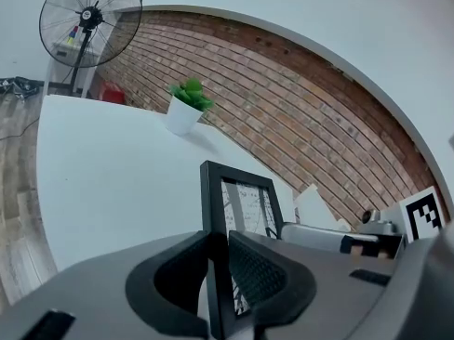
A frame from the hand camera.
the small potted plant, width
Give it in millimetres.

The small potted plant: about 105 mm.

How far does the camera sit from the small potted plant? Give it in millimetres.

It's about 380 mm away.

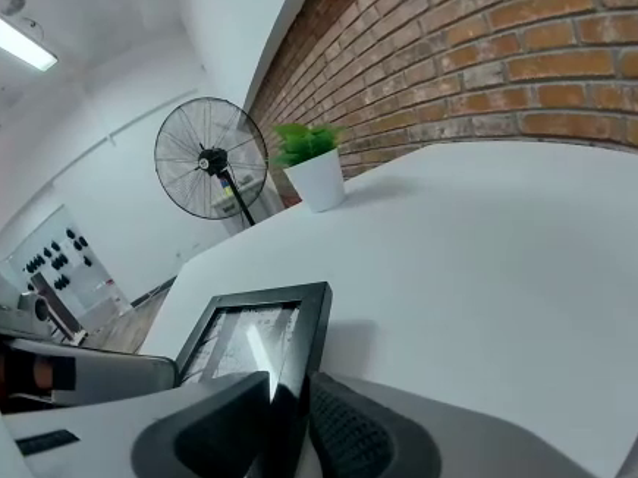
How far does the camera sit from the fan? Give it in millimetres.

It's about 1386 mm away.

